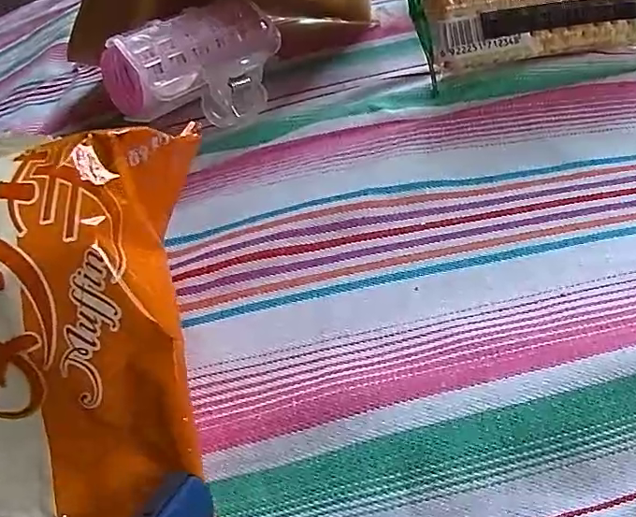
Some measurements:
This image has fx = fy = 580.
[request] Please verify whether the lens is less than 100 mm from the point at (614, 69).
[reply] No.
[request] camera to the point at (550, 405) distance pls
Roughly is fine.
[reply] Around 110 mm.
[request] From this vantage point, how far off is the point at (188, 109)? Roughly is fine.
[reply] Around 222 mm.
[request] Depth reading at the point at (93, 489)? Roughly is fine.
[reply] Around 109 mm.
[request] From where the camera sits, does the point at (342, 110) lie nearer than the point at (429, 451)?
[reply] No.
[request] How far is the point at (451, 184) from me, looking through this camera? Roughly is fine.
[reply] Around 163 mm.
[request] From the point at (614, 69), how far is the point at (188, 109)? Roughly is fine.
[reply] Around 165 mm.
